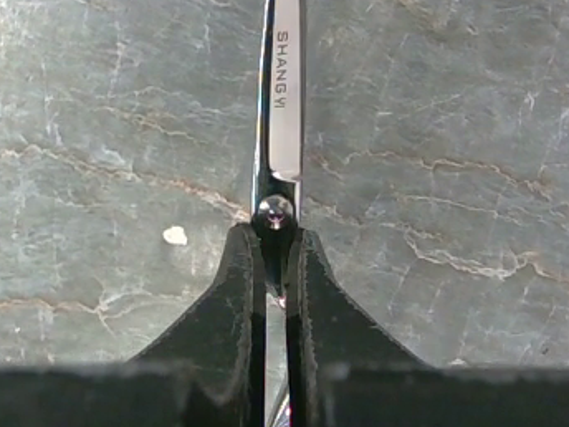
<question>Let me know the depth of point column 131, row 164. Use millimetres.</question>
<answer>About 187 millimetres</answer>
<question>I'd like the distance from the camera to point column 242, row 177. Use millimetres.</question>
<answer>About 191 millimetres</answer>
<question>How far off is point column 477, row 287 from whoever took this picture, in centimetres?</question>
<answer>About 21.2 centimetres</answer>
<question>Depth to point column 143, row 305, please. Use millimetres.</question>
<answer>About 207 millimetres</answer>
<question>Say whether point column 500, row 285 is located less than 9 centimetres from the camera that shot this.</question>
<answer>No</answer>
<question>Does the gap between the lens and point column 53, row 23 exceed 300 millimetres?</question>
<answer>No</answer>
